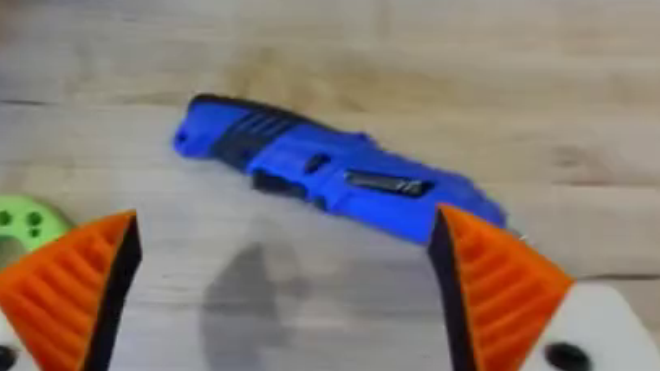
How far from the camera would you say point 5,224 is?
1.177 feet

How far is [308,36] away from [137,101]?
0.13 metres

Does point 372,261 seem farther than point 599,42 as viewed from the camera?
No

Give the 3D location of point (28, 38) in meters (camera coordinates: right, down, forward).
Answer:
(-0.210, -0.103, 0.397)

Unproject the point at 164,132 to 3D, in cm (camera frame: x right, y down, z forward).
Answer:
(-11.1, -3.6, 39.0)

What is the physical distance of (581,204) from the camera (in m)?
0.40

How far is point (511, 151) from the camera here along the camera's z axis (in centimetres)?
40.4

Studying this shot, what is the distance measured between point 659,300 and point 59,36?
1.410 ft

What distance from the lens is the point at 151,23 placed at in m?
0.41

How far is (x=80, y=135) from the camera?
15.18 inches

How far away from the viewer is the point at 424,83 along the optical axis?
1.348 feet

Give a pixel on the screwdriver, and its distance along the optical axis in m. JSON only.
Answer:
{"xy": [334, 177], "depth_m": 0.351}

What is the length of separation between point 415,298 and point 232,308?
0.12 m

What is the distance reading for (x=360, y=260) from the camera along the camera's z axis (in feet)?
1.25

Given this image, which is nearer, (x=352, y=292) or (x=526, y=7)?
(x=352, y=292)

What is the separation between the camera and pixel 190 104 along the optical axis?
0.37m

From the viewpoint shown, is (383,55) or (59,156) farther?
(383,55)

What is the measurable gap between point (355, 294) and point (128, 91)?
0.20m
